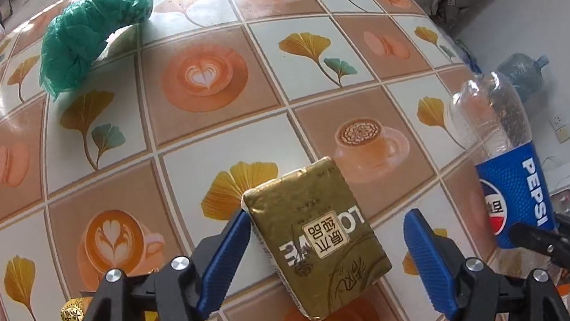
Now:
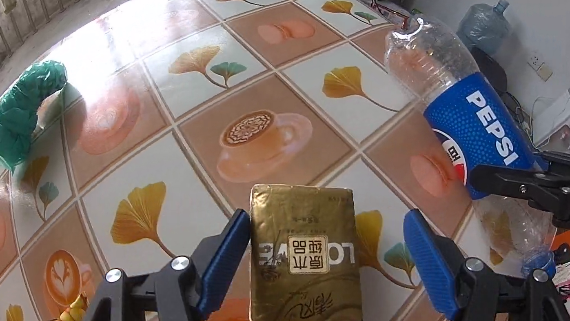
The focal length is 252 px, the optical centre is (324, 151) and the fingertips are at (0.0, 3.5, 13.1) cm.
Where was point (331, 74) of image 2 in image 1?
[423, 101]
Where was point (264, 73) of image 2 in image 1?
[372, 82]
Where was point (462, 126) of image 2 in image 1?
[513, 186]
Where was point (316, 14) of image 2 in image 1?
[409, 36]
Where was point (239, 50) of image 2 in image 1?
[348, 51]
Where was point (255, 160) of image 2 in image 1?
[365, 164]
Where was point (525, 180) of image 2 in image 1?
[552, 241]
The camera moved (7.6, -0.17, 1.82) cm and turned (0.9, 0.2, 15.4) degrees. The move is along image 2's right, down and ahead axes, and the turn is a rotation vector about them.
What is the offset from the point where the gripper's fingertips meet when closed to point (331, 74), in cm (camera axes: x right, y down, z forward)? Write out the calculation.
Match in image 1: (423, 101)
Lens distortion: too large to triangulate
Estimated depth ≈ 21.9 cm
Right of the camera ≈ 0.7 cm
Down from the camera ≈ -6.9 cm
From the fingertips = (right, down, depth) − fingertips = (0.7, -6.9, 21.9) − (0.0, 3.5, 13.1) = (0.7, -10.4, 8.8) cm
Between the fingers? no
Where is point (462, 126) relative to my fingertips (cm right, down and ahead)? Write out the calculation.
Match in image 1: (513, 186)
Lens distortion: too large to triangulate
Estimated depth ≈ 14.9 cm
Right of the camera ≈ 9.2 cm
Down from the camera ≈ -1.7 cm
From the fingertips = (right, down, depth) − fingertips = (9.2, -1.7, 14.9) − (0.0, 3.5, 13.1) = (9.2, -5.2, 1.8) cm
Between the fingers? no
